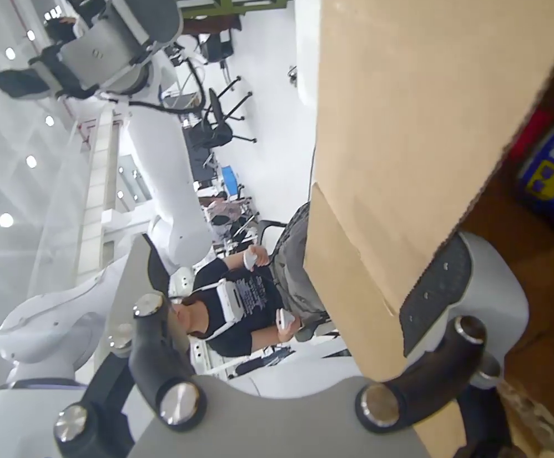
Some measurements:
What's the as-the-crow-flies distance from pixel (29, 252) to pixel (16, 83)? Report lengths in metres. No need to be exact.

5.39 metres.

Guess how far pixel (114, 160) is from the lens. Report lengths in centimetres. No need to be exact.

555 centimetres.

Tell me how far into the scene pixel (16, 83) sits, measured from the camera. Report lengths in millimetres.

189 millimetres.

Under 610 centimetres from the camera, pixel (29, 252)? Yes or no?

Yes.

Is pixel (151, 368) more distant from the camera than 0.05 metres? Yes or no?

Yes.

